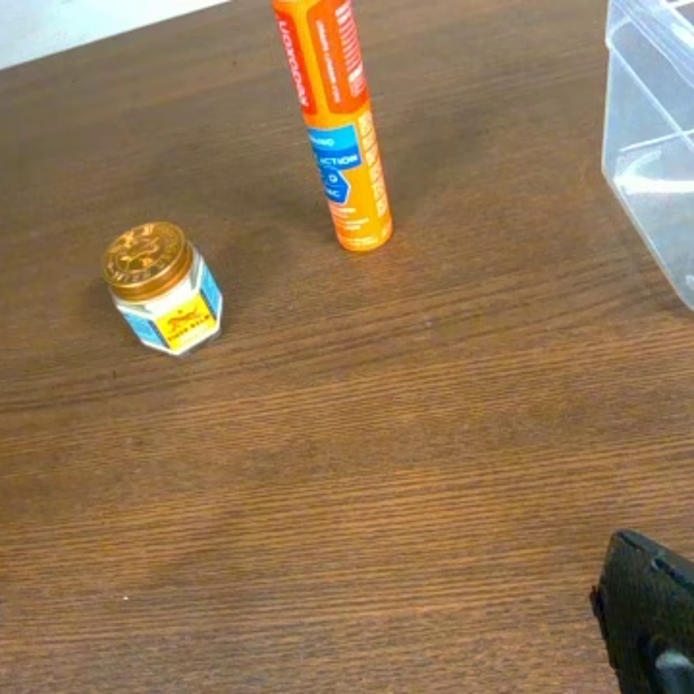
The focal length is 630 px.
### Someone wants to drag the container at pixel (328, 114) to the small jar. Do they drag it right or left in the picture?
Left

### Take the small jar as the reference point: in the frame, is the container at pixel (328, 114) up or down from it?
Up

